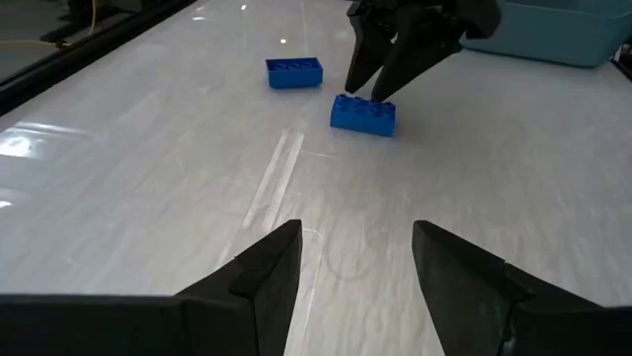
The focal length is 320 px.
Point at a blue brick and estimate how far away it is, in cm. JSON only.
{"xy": [360, 115], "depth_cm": 32.2}
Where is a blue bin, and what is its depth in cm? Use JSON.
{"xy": [571, 33], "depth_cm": 45.8}
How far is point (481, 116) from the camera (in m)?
0.37
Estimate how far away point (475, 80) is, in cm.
43.5
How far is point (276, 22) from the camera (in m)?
0.54
